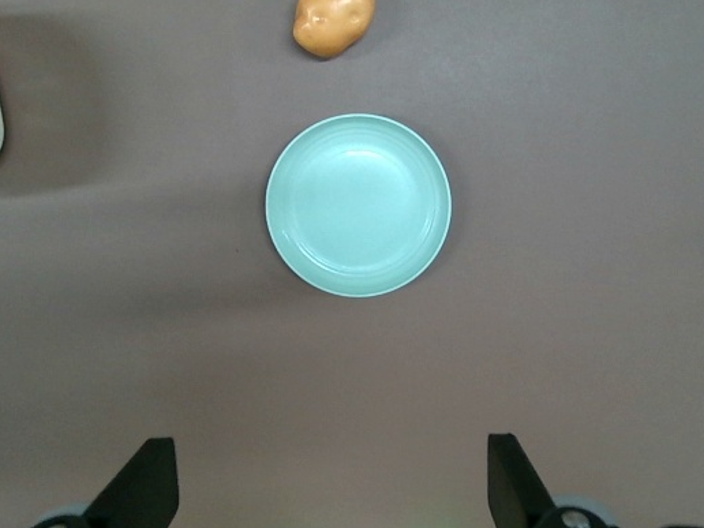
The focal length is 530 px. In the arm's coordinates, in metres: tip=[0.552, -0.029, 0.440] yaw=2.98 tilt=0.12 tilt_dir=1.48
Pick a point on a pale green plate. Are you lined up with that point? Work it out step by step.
Pale green plate: at (359, 201)
Going straight down, the gripper lands at: (359, 201)
Offset right in the image ≈ 0.000 m
Offset up in the image ≈ 0.000 m
Image right, in the arm's axes = (cos(yaw), sin(yaw)) = (cos(2.98), sin(2.98)) = (-0.987, 0.161)
Image up, in the arm's axes = (-sin(yaw), cos(yaw)) = (-0.161, -0.987)
Move = offset right · image right + offset up · image up = 0.000 · (-0.987, 0.161) + 0.000 · (-0.161, -0.987) = (0.000, 0.000) m
Goal = tip + move = (0.552, -0.029) + (0.000, 0.000) = (0.552, -0.029) m
Distance to move = √(0.000² + 0.000²) = 0.000 m
Lined up (within 0.02 m)? 0.000 < 0.02, so yes
